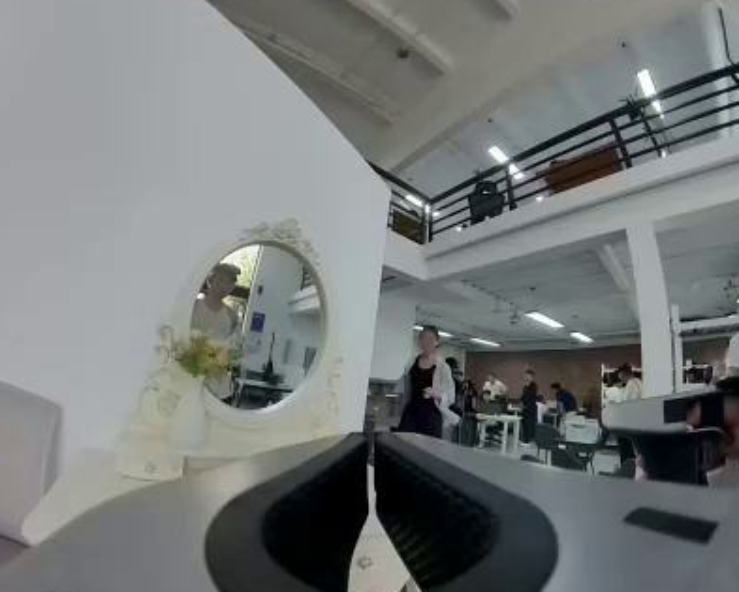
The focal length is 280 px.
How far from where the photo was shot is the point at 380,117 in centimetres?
526.7

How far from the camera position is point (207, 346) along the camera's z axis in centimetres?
67.6

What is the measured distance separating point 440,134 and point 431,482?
518.1cm

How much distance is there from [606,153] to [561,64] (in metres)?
1.795

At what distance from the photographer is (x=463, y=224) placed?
3744mm

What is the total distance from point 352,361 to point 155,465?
735 mm

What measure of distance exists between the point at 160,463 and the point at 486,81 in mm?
5407

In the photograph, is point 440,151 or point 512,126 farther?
point 440,151

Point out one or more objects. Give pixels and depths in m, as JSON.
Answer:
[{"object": "table", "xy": [164, 453], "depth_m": 0.567}]

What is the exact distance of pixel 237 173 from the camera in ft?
2.926

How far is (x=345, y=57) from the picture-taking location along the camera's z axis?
4017 mm

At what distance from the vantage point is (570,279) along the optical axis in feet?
11.468

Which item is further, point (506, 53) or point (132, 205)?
point (506, 53)

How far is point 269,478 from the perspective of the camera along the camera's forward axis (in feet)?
0.239

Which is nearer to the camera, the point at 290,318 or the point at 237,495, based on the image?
the point at 237,495

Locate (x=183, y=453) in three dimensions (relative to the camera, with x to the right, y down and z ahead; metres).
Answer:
(-0.480, 0.407, 0.597)

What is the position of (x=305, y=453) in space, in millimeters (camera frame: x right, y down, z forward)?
(-22, 55, 89)

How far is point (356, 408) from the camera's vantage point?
3.518ft
